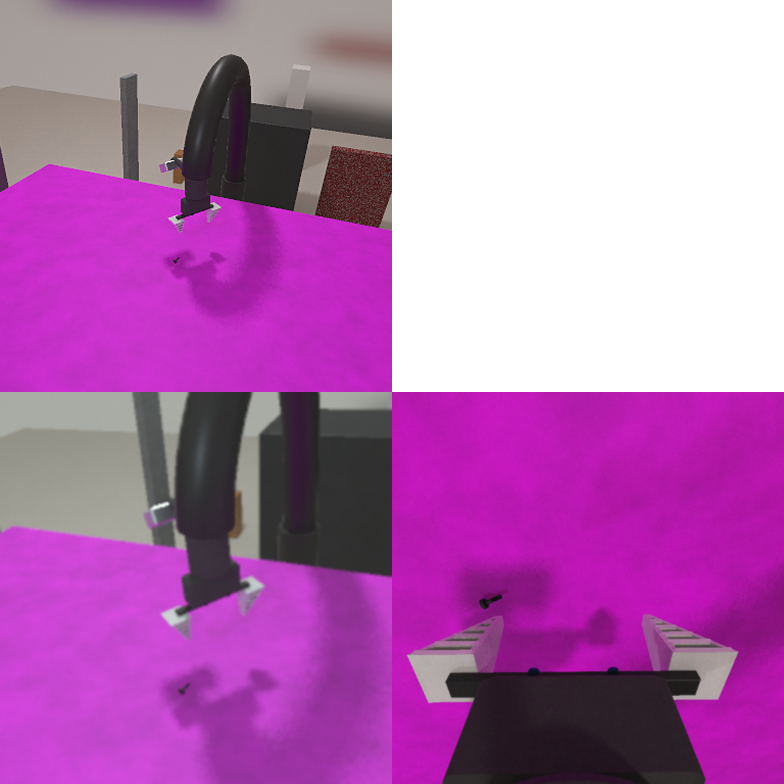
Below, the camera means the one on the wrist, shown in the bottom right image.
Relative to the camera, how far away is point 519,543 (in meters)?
0.198

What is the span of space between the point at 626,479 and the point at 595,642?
0.154 metres

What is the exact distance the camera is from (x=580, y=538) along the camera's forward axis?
20.1cm

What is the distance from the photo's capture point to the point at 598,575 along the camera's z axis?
0.720 ft

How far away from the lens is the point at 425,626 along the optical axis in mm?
228

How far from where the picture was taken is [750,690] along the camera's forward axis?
0.320 meters

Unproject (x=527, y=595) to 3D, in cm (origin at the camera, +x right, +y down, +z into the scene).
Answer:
(-5.4, 0.6, 22.2)

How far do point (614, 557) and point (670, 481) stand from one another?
6.9 centimetres

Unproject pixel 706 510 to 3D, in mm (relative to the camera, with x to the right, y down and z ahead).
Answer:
(92, -61, 201)

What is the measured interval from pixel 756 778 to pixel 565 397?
0.604 meters

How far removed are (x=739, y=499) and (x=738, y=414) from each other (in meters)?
0.057

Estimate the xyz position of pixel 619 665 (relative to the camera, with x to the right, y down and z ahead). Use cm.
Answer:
(3.4, 8.4, 27.7)

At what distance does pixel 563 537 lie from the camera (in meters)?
0.199

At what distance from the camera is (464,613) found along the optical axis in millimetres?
225

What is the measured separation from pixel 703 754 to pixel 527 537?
16.20 inches

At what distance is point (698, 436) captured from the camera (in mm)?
174

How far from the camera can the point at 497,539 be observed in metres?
0.195
